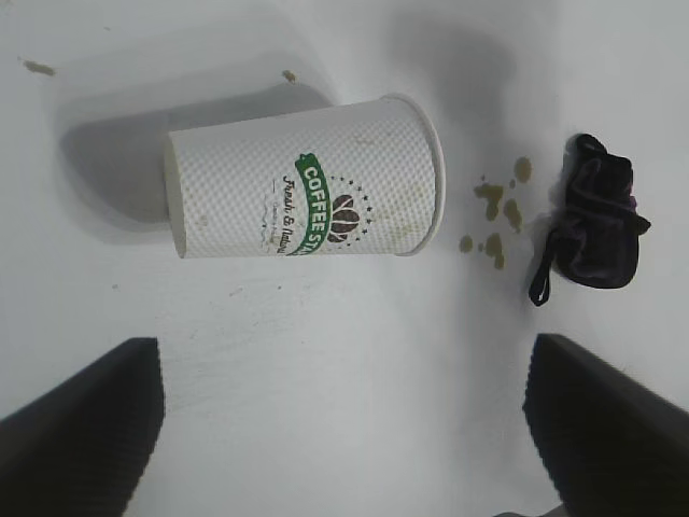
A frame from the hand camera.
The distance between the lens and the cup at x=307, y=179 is 9.2 inches.
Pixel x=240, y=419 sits 13.4 inches from the camera.
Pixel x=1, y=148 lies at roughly 10.2 inches from the camera.
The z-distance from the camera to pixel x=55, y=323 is 11.0 inches.
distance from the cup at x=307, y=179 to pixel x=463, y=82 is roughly 6.2 inches
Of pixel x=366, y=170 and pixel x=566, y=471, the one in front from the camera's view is pixel x=566, y=471.
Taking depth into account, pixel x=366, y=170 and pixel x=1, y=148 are 6.6 inches apart.
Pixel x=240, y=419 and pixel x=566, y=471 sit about 10.6 inches from each other.
